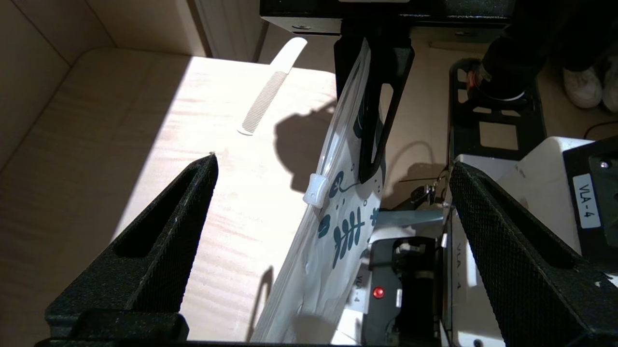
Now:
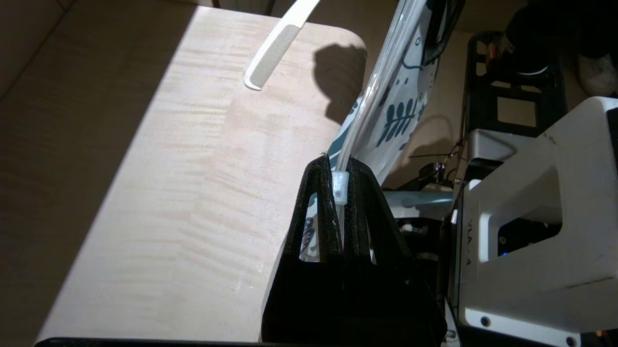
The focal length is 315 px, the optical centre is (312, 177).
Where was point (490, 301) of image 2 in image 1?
[481, 326]
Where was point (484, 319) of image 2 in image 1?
[476, 341]
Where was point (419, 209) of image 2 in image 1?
[415, 228]
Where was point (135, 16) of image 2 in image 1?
[134, 69]
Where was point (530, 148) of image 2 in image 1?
[505, 179]
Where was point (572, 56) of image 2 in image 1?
[557, 69]
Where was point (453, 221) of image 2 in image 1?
[443, 245]
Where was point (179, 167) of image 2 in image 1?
hidden
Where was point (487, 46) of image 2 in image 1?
[467, 74]
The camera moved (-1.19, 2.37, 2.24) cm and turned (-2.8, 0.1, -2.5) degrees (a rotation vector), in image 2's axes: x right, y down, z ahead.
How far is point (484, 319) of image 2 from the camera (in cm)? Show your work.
Same point in image 1: (476, 341)
Lens distortion: small
Corrected for the turn = (476, 341) rotated by (2.8, -0.1, 2.5) degrees = (465, 329)
Parallax in x = 465 - 484 = -19 px
Pixels from centre = 465 - 312 = 153 px
Depth = (focal length * move right - pixels from centre * move ahead) / parallax = (315 * (-1.19) - 153 * 2.24) / (-19) = (-374.85 - 342.72) / (-19) = -717.57 / (-19) = 37.8 cm
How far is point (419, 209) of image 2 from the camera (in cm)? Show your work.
Same point in image 1: (415, 228)
Lens distortion: small
Corrected for the turn = (415, 228) rotated by (2.8, -0.1, 2.5) degrees = (412, 217)
Parallax in y = 217 - 209 = 8 px, too small to triangulate
Estimated depth: about 83.5 cm
